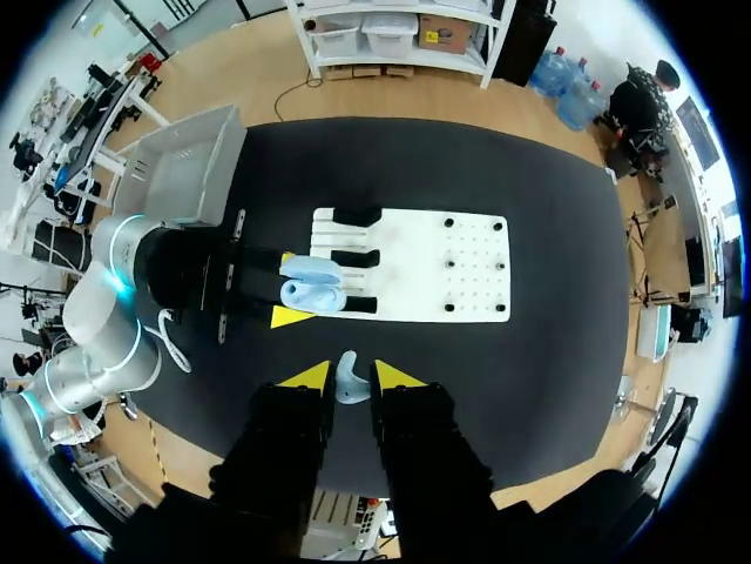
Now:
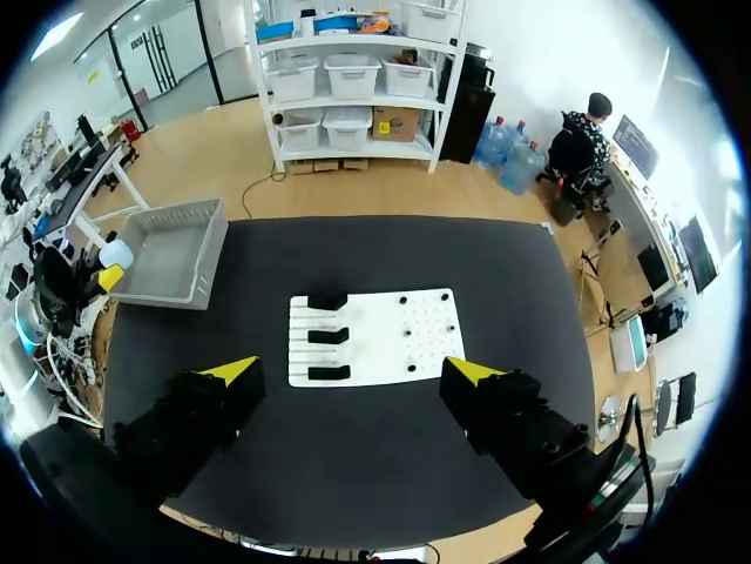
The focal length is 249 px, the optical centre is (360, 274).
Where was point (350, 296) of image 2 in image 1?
[385, 211]
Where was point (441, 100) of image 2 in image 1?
[497, 16]
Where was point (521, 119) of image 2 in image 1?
[583, 56]
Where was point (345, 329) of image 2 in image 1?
[376, 252]
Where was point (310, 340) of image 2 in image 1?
[333, 261]
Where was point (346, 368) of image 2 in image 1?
[373, 300]
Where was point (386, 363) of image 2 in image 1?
[421, 298]
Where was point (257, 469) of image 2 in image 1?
hidden
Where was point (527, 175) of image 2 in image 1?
[585, 114]
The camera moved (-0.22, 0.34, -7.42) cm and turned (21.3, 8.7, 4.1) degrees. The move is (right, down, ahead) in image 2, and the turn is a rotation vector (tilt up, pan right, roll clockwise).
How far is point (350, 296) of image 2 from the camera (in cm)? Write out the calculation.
In image 1: (385, 211)
Lens distortion: small
Corrected for the turn = (385, 211) rotated by (-21.3, -8.7, -4.1) degrees = (345, 305)
Disparity in y = 305 - 296 = 9 px, too small to triangulate
Estimated depth ≈ 43.6 cm
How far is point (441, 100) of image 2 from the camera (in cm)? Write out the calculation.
In image 1: (497, 16)
Lens distortion: too large to triangulate
Estimated depth ≈ 125.5 cm
